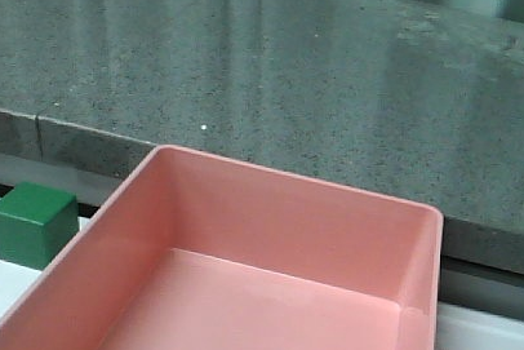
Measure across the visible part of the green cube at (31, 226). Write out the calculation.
Actual size ~ 6.5 cm
Edge pixels: (22, 264), (41, 186)
Size in pixels = sqrt((41 - 22)**2 + (264 - 186)**2) = 80 px
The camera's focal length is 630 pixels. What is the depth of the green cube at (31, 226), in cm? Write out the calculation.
Distance = focal length * actual size / size in pixels = 630 * 6.5 / 80 = 51.2 cm
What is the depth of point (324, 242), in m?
0.526
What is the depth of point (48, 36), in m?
0.657
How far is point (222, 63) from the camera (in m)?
0.680
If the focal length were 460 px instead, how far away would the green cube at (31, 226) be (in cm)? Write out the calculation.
Distance = focal length * actual size / size in pixels = 460 * 6.5 / 80 = 37.4 cm
